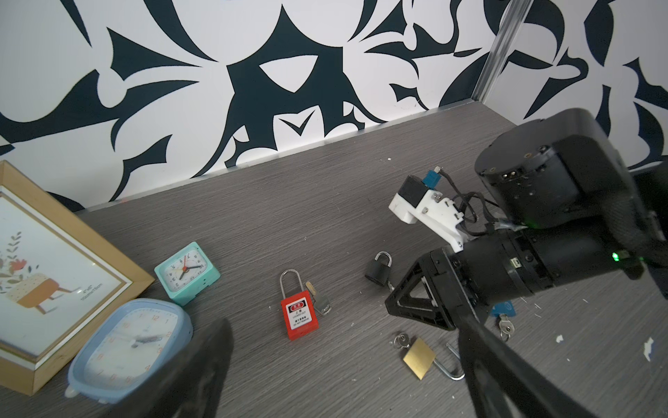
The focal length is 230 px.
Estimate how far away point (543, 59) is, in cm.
59.5
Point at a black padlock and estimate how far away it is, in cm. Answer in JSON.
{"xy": [376, 273], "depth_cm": 35.1}
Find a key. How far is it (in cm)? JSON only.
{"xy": [506, 327], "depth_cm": 31.3}
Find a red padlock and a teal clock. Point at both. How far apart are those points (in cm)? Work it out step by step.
Red padlock: pixel (297, 305), depth ≈ 31.1 cm
Teal clock: pixel (186, 272), depth ≈ 32.6 cm
Gap in the image plane ≈ 16.4 cm
Depth gap = 32.6 − 31.1 = 1.5 cm
Straight-line distance = √(gap in the image plane² + depth gap²) = √(16.4² + 1.5²) = 16.5 cm
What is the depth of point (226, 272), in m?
0.358
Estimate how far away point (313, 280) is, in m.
0.353
